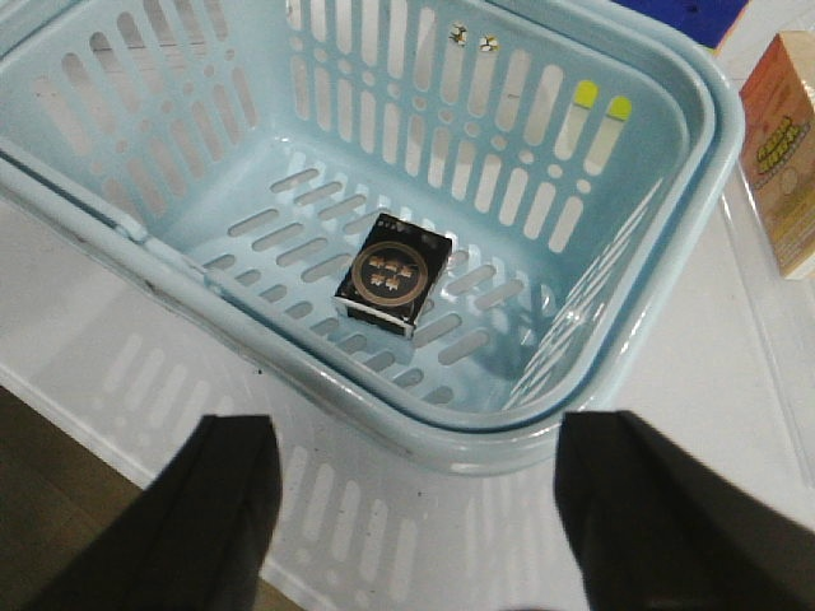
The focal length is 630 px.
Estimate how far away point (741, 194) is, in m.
0.482
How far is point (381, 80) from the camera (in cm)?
39.8
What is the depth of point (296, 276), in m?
0.428
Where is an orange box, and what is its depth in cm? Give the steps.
Pixel: (777, 94)
Edge pixels: (778, 35), (778, 260)
Apparent size = 260 - 35 = 225 px
True size ≈ 15.9 cm
Distance = focal length × true size / apparent size = 630 × 15.9 / 225 = 44.5 cm
